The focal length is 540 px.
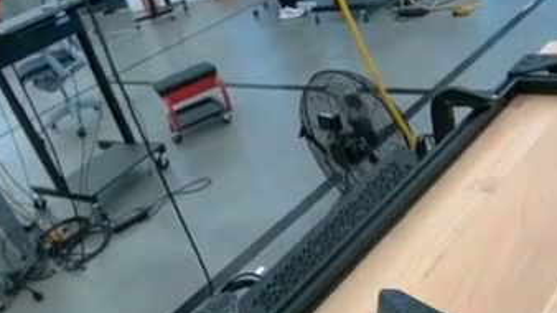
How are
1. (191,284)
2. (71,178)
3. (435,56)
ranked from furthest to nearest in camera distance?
(435,56)
(71,178)
(191,284)

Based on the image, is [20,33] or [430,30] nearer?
[20,33]

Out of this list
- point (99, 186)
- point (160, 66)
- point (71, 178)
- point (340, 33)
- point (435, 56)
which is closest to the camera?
point (99, 186)

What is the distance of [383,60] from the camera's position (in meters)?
3.59

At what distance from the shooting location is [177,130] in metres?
3.35

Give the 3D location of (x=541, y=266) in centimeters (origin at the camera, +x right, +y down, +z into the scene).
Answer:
(21.1, 8.9, 43.0)

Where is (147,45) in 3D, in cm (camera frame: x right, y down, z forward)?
(-131.5, -109.8, 541.4)

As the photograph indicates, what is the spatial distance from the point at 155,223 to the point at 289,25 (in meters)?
2.98

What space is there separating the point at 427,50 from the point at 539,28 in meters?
0.64

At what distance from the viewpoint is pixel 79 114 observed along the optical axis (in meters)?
3.76

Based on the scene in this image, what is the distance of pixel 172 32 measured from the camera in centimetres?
564.7

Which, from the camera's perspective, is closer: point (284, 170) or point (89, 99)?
point (284, 170)

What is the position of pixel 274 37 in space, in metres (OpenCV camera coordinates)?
(-0.045, -1.024, 4.777)

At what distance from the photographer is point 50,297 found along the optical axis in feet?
7.13

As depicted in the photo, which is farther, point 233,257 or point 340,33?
point 340,33

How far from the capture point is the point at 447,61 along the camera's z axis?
3.27m

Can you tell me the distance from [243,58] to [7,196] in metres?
2.27

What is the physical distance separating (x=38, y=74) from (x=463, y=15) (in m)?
3.02

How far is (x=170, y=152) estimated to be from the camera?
10.574ft

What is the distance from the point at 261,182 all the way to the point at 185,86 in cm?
102.6

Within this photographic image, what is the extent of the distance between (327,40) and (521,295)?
4015 millimetres

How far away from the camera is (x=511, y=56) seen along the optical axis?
3.07m

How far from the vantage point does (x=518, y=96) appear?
701 mm
